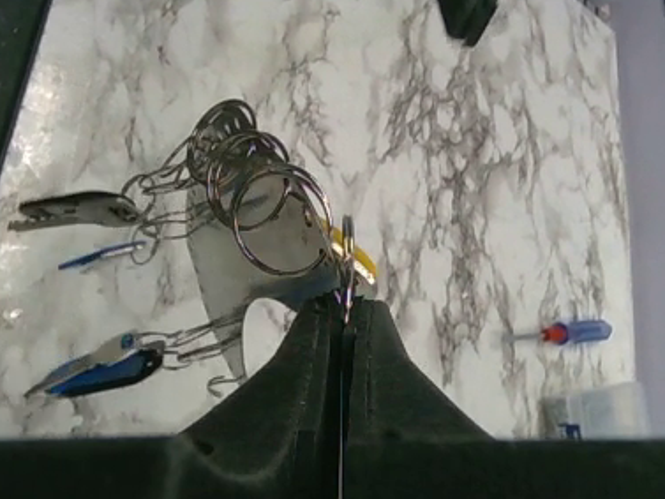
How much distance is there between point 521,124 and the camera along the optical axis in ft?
2.469

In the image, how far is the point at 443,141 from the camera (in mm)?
662

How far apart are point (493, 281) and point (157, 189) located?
13.73 inches

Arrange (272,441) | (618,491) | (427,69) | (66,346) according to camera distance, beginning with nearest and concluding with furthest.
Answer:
(618,491), (272,441), (66,346), (427,69)

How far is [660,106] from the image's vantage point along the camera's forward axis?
880 mm

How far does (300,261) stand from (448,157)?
53.1 centimetres

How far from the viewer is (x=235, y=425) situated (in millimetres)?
81

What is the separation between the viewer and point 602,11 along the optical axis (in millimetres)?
966

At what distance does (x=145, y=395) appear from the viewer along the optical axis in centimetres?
43.5

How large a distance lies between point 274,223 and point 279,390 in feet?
0.225

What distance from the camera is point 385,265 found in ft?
1.910

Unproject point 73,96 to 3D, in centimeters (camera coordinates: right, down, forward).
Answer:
(-16.2, -9.7, 44.1)

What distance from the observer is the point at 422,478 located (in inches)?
1.25

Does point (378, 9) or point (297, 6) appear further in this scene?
point (378, 9)

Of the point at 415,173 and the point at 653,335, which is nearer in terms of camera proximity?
the point at 415,173

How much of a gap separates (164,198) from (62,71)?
0.101 meters

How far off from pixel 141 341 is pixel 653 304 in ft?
2.086

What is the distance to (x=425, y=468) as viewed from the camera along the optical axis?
0.105 ft

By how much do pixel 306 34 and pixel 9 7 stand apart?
0.752 ft

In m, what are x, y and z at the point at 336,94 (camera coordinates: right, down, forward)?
(0.003, -0.132, 0.584)

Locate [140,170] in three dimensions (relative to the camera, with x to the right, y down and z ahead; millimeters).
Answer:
(-125, -52, 460)

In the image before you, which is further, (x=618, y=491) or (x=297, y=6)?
(x=297, y=6)

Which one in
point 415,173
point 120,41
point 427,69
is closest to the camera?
point 120,41
